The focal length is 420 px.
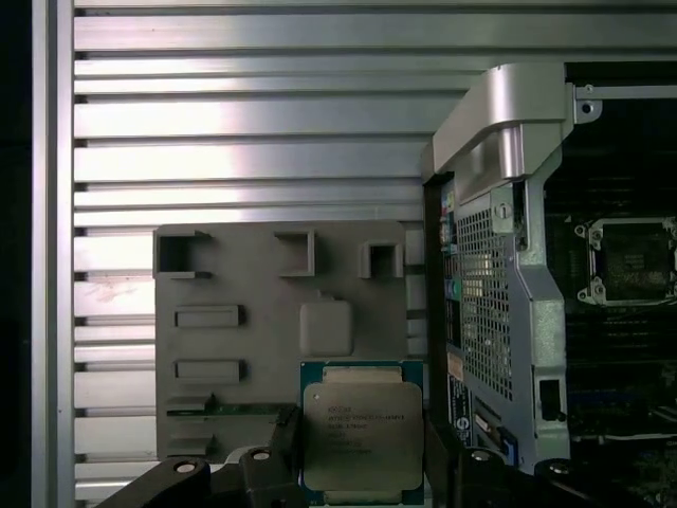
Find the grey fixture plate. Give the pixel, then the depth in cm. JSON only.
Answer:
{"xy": [255, 319], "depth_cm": 36.4}

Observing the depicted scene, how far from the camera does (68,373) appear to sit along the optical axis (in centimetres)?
36.5

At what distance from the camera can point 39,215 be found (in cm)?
36.7

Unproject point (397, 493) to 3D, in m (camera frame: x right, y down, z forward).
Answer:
(0.021, 0.083, 0.147)

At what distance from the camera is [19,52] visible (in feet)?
1.234

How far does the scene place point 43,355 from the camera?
0.364m

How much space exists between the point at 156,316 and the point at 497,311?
27.7cm

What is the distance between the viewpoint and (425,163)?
348 mm

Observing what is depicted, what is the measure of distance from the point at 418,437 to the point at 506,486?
5.1 centimetres

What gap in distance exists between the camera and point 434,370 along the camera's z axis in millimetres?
354

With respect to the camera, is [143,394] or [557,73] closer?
[557,73]

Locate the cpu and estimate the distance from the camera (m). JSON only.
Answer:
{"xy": [362, 429], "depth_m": 0.148}

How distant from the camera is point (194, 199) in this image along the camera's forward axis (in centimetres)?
37.3

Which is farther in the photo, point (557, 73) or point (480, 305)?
point (480, 305)

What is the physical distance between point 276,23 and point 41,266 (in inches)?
11.84

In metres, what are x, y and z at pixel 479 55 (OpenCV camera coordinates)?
(0.131, -0.185, 0.380)

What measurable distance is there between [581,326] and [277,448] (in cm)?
32.2

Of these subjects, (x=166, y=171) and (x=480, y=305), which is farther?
(x=166, y=171)

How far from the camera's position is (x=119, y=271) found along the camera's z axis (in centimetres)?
36.9
